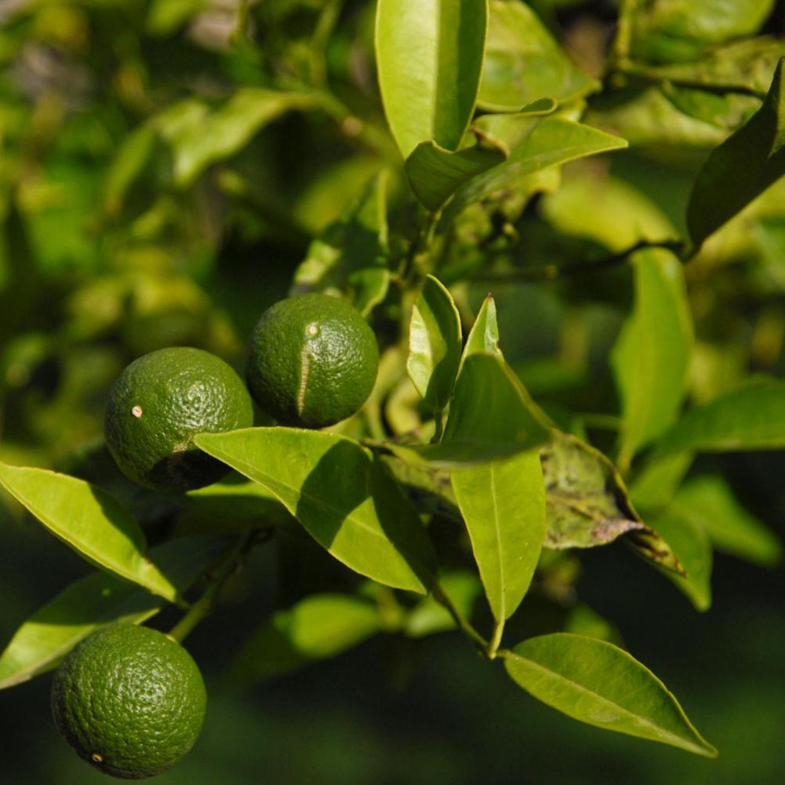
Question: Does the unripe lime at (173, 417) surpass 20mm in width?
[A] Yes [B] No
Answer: A

